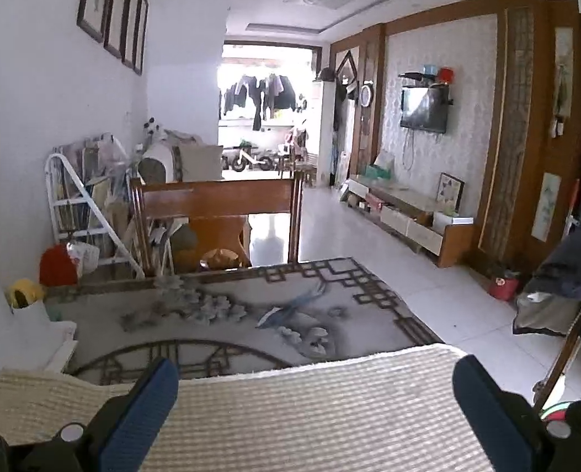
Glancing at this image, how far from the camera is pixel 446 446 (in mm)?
317

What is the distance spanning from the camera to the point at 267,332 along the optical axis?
0.554 metres

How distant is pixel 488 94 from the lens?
2.279m

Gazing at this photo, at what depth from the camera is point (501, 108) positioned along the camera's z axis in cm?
210.3

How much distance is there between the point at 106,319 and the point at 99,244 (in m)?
0.570

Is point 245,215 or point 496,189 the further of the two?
point 496,189

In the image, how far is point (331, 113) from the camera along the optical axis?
4.989 m

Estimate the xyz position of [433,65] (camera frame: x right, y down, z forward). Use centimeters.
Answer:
(130.9, -164.7, 272.8)

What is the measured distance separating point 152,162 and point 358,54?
3474mm

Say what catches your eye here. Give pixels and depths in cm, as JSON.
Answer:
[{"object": "patterned rug", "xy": [236, 315], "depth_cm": 59.6}, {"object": "wooden bench", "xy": [214, 221], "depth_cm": 79.4}]

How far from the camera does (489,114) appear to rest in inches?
91.11

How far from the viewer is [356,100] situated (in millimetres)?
4353

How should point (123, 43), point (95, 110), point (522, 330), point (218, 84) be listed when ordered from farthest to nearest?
point (218, 84)
point (123, 43)
point (95, 110)
point (522, 330)

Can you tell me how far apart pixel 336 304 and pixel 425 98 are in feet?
10.065

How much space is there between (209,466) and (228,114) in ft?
17.957

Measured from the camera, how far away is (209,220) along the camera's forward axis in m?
0.790

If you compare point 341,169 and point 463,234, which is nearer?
point 463,234

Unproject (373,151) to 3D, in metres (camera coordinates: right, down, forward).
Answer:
(1.027, -1.067, 4.084)
